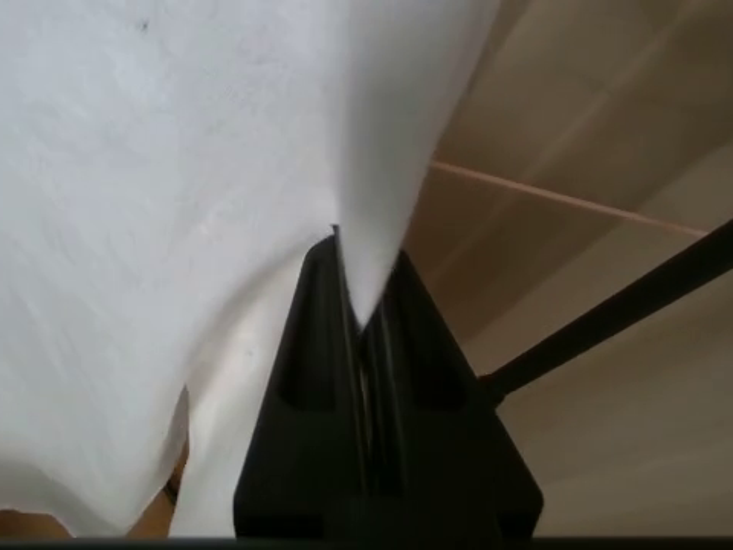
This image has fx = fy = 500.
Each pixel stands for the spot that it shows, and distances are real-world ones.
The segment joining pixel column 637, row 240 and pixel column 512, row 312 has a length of 173 millimetres.
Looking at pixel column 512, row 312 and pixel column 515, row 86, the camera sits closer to pixel column 515, row 86.
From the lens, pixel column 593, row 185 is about 512 millimetres away.
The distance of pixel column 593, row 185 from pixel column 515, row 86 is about 126 millimetres.
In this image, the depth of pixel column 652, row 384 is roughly 554 millimetres.
